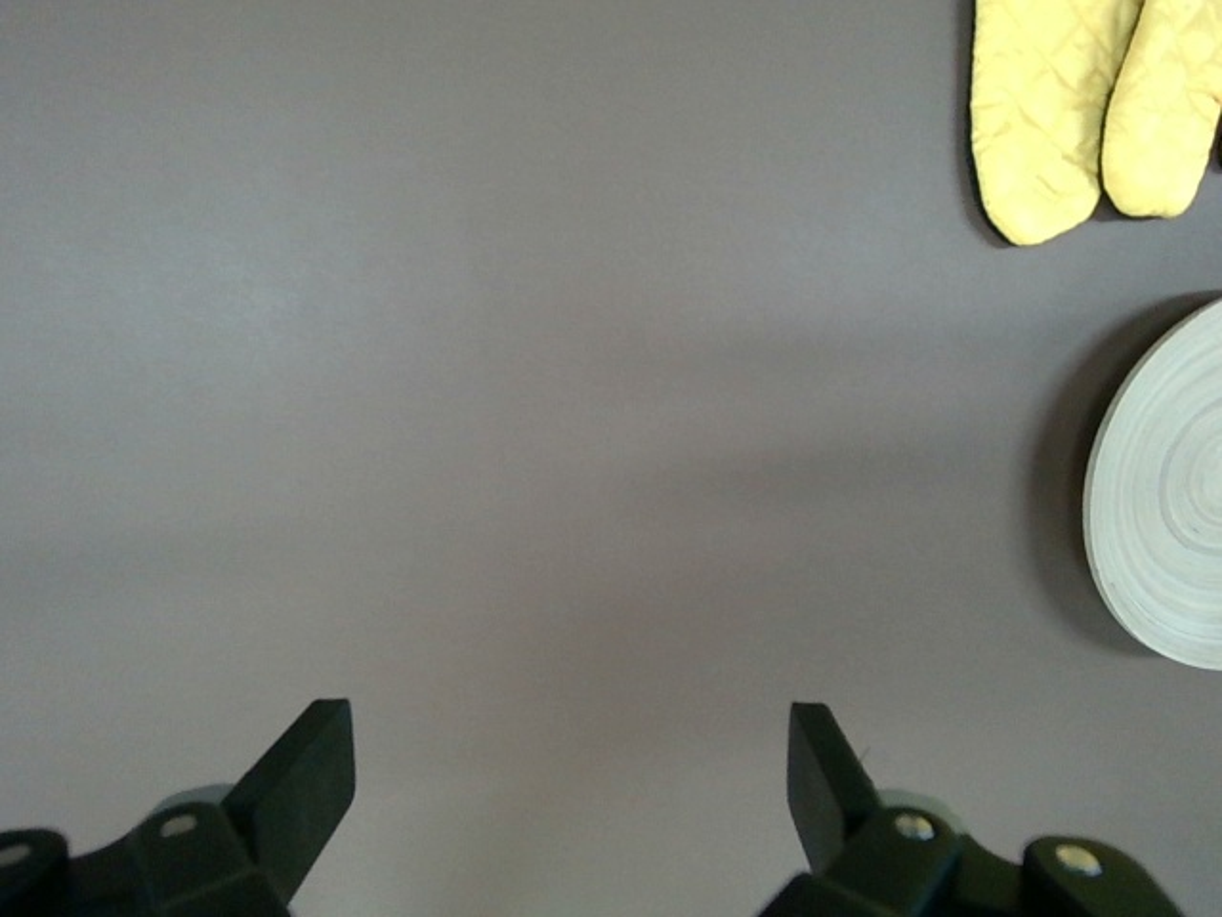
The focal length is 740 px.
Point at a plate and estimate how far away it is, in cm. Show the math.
Pixel: (1152, 514)
Endpoints: (1153, 346), (1153, 648)
Apparent span = 648 - 346 = 302 px
True span ≈ 23.1 cm
Distance = focal length · true span / apparent span = 740 · 23.1 / 302 = 56.6 cm
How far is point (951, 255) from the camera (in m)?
0.531
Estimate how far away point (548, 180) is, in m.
0.488
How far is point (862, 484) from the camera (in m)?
0.557
